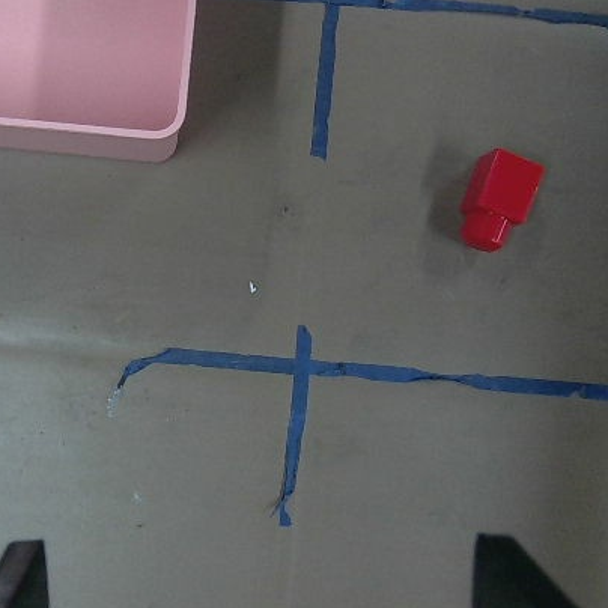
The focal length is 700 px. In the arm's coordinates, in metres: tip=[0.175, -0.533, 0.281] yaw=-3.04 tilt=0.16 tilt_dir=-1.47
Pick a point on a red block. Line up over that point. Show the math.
Red block: at (504, 184)
Spot straight below the gripper: (226, 423)
Offset right in the picture ≈ 0.168 m
Offset up in the picture ≈ 0.144 m
Picture right, in the arm's axes = (cos(yaw), sin(yaw)) = (cos(-3.04), sin(-3.04)) = (-0.995, -0.101)
Picture up, in the arm's axes = (-sin(yaw), cos(yaw)) = (0.101, -0.995)
Move = offset right * picture right + offset up * picture up = 0.168 * (-0.995, -0.101) + 0.144 * (0.101, -0.995) = (-0.153, -0.160) m
Target = tip + move = (0.175, -0.533) + (-0.153, -0.160) = (0.022, -0.693) m
Length of the move = sqrt((-0.153)^2 + (-0.160)^2) = 0.221 m
Lined up before the move (within 0.02 m)? 0.221 >= 0.02, so no
